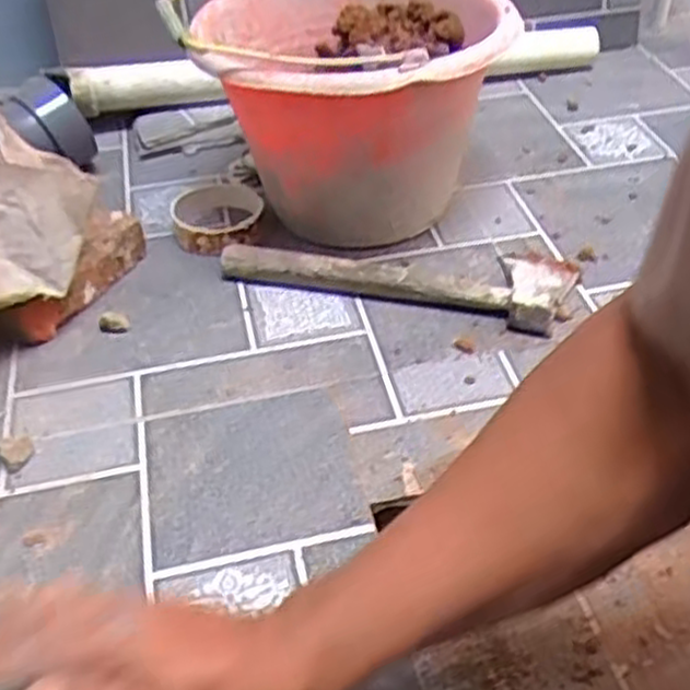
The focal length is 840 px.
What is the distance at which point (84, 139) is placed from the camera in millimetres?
954

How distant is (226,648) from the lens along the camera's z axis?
15.80 inches

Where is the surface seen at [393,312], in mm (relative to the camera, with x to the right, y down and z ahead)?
(43, -29, 754)

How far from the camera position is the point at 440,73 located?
0.690 m

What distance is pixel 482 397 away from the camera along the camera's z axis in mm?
668

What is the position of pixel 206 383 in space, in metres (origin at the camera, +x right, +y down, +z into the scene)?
(-0.114, 0.032, 0.698)

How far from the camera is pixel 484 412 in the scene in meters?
0.655

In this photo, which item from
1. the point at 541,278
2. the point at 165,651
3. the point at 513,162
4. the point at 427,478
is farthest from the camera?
the point at 513,162

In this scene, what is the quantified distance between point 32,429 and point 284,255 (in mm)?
263

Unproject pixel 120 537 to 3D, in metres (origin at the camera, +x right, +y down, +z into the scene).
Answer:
(-0.153, 0.131, 0.580)

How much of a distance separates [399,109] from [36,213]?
31.7 cm

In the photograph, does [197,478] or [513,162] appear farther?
[513,162]

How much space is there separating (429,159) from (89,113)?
1.458ft

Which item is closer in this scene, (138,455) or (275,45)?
(138,455)

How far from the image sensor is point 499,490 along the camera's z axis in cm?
39.6

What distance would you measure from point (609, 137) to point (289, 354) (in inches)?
20.55

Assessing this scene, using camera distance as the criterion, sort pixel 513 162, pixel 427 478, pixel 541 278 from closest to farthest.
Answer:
pixel 427 478
pixel 541 278
pixel 513 162

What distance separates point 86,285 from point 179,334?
0.097 meters

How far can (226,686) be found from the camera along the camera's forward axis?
394 millimetres

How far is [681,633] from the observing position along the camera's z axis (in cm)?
59.1

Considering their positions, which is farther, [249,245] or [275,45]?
[275,45]

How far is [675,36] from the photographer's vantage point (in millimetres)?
1259

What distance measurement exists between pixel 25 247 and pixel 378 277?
0.300 meters
